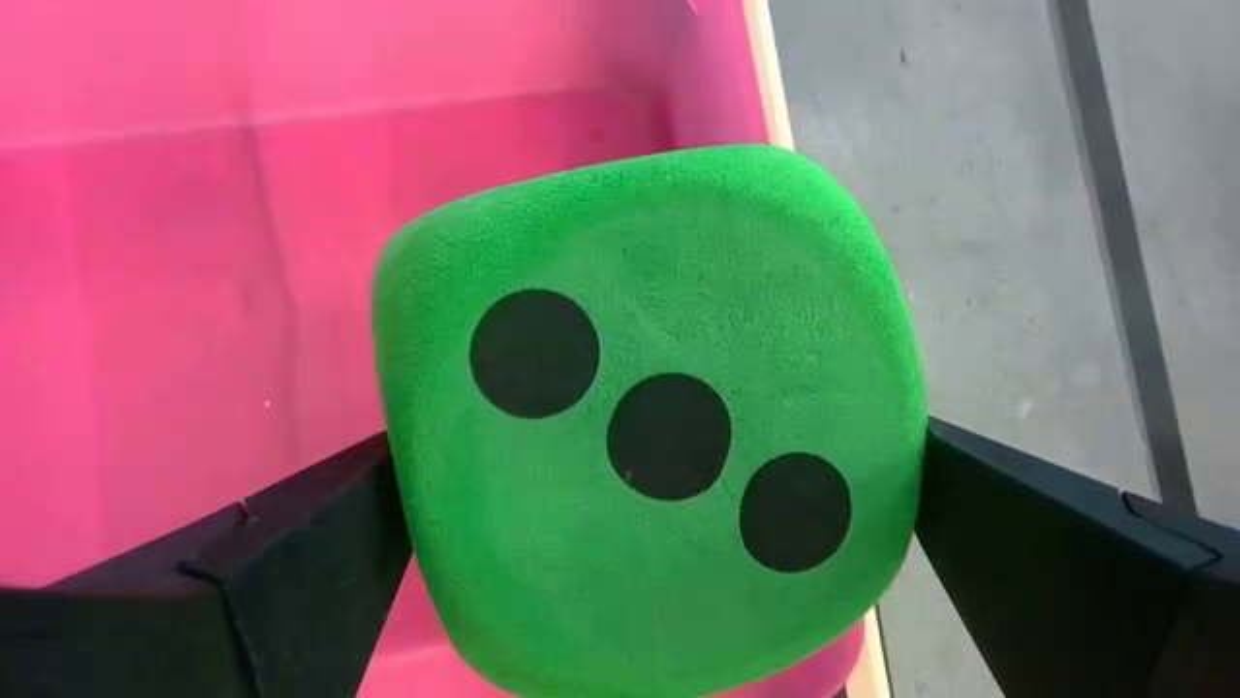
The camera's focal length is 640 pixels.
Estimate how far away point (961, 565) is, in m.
0.090
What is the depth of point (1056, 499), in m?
0.074
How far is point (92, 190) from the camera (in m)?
0.187
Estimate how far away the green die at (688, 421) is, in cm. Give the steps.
Physical size ~ 7.5 cm
Edge pixels: (400, 478), (919, 377)
Size in pixels = sqrt((919 - 400)**2 + (478 - 377)**2) = 529 px
Distance from the camera = focal length * physical size / size in pixels = 640 * 7.5 / 529 = 9.1 cm
